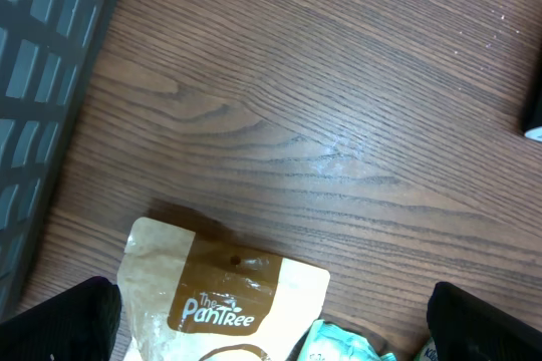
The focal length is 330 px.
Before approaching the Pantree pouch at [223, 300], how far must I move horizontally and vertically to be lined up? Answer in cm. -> left by 3.2 centimetres, down by 10.3 centimetres
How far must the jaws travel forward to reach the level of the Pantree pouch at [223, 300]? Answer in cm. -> around 9.7 centimetres
